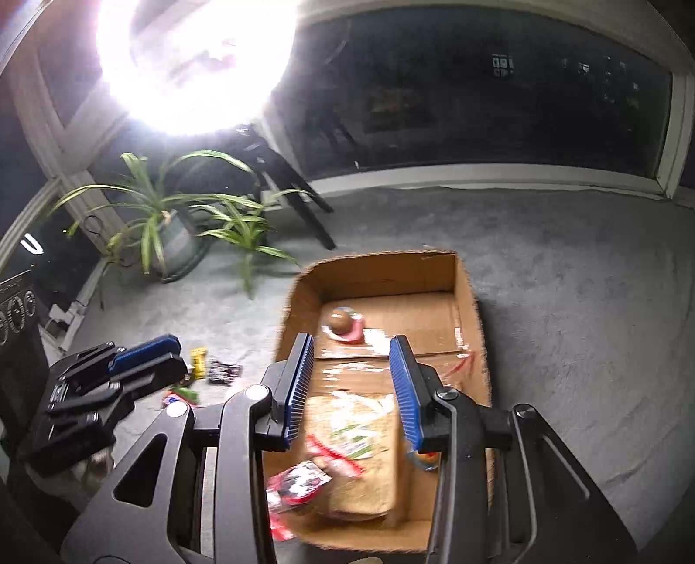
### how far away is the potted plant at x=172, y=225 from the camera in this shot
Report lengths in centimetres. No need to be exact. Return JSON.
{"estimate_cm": 40}

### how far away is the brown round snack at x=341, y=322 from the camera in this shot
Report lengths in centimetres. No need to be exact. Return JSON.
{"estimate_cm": 28}

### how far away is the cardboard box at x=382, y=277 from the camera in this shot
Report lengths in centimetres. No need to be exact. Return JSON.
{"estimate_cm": 29}

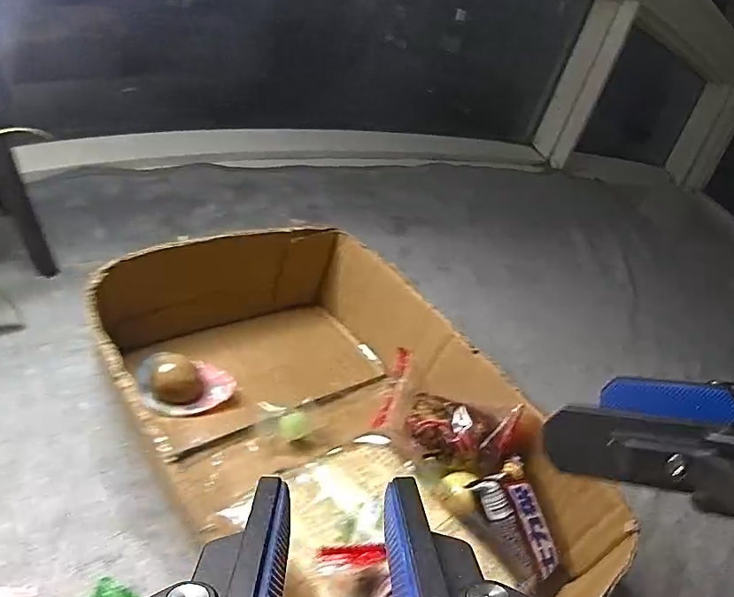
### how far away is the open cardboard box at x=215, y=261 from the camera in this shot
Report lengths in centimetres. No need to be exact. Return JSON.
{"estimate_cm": 30}

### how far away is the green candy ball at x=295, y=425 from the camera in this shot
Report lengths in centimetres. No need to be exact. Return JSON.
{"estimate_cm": 28}

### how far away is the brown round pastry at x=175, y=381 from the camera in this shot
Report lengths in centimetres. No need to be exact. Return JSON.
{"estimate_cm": 26}

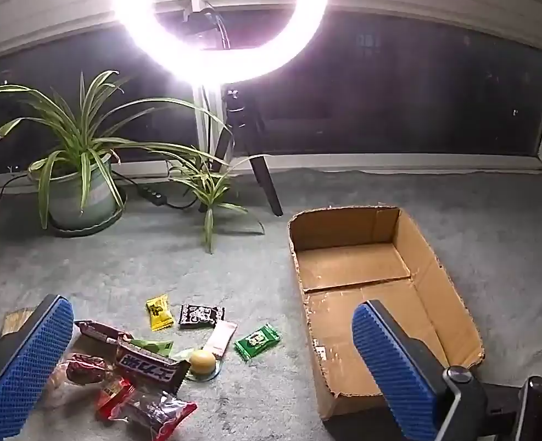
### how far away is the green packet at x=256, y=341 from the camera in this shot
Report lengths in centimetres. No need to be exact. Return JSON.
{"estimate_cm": 36}

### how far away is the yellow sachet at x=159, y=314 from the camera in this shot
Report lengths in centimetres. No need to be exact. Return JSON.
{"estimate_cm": 38}

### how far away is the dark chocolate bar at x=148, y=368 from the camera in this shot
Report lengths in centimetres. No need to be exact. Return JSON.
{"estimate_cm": 29}

